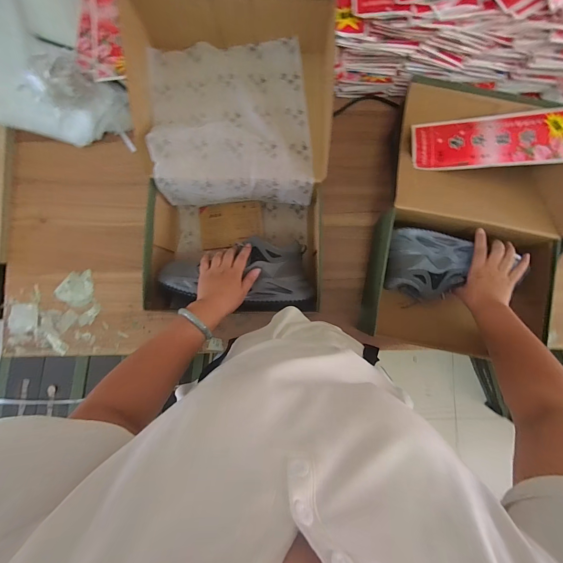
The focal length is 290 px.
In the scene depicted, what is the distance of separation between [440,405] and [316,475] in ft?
4.765

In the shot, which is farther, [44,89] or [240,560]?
[44,89]

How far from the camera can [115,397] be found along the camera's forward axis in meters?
0.364

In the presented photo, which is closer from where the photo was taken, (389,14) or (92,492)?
(92,492)

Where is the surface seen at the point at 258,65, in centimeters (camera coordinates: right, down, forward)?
(-4.1, -41.0, 54.5)

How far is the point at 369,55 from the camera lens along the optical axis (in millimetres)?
567

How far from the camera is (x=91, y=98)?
0.638 m

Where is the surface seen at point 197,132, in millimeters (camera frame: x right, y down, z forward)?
(-146, -267, 519)

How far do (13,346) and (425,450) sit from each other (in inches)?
32.48

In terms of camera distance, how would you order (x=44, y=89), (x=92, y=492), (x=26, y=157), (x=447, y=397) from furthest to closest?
(x=447, y=397) → (x=26, y=157) → (x=44, y=89) → (x=92, y=492)

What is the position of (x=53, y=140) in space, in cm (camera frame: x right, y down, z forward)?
(-52.9, -33.0, 69.8)

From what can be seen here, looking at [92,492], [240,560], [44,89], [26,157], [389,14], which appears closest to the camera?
[240,560]

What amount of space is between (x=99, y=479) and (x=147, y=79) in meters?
0.611

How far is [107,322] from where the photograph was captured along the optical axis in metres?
0.662

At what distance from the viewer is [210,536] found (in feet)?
0.522

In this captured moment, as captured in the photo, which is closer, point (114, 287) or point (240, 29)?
point (240, 29)

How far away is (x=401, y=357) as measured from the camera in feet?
4.520

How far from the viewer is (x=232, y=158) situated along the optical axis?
532mm

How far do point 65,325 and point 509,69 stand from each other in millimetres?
1111

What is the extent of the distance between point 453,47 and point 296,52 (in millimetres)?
308

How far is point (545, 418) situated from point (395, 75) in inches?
26.28

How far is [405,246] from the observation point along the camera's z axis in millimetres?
558

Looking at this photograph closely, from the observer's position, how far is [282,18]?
0.468 metres
